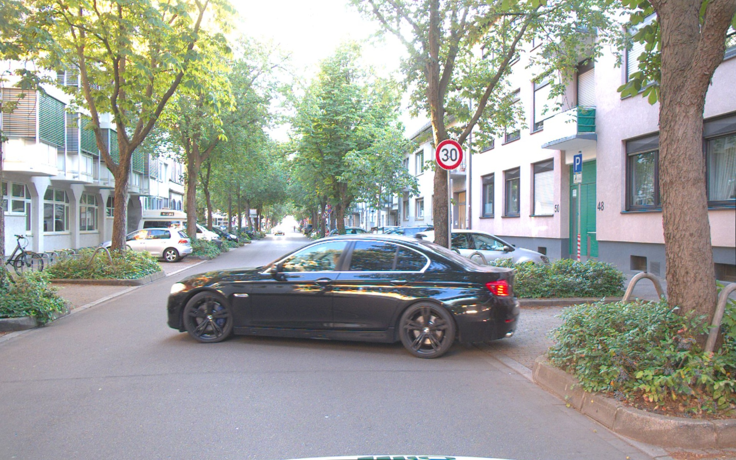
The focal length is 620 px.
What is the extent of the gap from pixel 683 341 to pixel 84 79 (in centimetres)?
1719

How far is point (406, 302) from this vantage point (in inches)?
298

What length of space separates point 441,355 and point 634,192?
1195 centimetres

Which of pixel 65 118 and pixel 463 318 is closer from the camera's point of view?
pixel 463 318

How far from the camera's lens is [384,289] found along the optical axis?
25.1ft

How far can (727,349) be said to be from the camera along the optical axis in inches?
198

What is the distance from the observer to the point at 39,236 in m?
26.6

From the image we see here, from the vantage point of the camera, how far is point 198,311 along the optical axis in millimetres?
8144

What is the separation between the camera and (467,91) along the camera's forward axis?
14959 millimetres

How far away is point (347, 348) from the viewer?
798cm

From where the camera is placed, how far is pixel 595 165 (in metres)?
19.1

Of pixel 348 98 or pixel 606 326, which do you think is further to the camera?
pixel 348 98

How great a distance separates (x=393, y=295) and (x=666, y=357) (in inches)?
134

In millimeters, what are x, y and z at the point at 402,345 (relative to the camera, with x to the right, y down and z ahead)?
(372, 1499, 8196)

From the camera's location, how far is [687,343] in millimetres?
4985

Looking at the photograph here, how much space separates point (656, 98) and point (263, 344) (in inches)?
483

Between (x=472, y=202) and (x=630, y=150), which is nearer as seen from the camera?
(x=630, y=150)

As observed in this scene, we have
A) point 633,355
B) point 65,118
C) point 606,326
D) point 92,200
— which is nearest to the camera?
point 633,355

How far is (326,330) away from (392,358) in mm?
957

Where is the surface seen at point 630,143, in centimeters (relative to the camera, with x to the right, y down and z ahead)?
(698, -215, 1683)

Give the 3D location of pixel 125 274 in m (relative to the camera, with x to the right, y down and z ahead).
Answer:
(-6.86, 1.27, 17.07)

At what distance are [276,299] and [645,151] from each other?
12253 millimetres

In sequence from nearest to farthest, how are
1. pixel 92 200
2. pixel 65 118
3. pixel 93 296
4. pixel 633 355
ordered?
1. pixel 633 355
2. pixel 93 296
3. pixel 65 118
4. pixel 92 200
